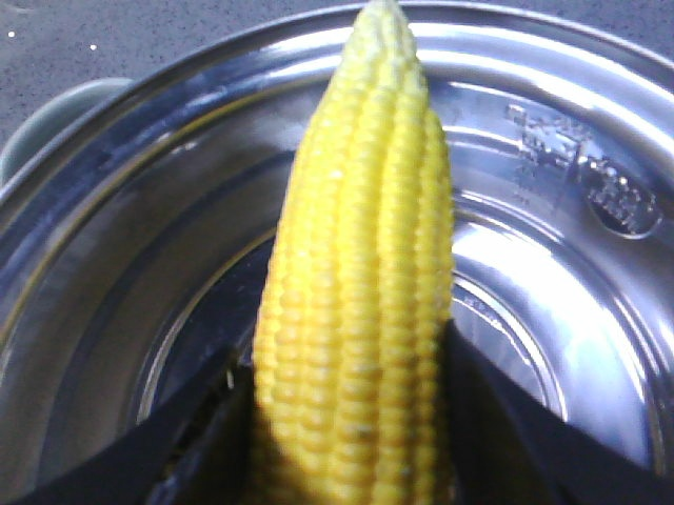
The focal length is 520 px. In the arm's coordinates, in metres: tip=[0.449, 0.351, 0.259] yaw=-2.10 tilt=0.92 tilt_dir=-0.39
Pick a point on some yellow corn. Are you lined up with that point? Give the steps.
Yellow corn: pixel (358, 285)
Spot straight below the gripper: (347, 382)
Offset right in the image ~ 0.007 m
Offset up in the image ~ 0.011 m
Image right, in the arm's axes = (cos(yaw), sin(yaw)) = (cos(-2.10), sin(-2.10)) = (-0.505, -0.863)
Image up, in the arm's axes = (-sin(yaw), cos(yaw)) = (0.863, -0.505)
Move = offset right * image right + offset up * image up = 0.007 * (-0.505, -0.863) + 0.011 * (0.863, -0.505) = (0.006, -0.012) m
Goal = tip + move = (0.449, 0.351) + (0.006, -0.012) = (0.455, 0.339) m
Length of the move = sqrt(0.006**2 + (-0.012)**2) = 0.013 m
Lined up (within 0.02 m)? 0.013 < 0.02, so yes
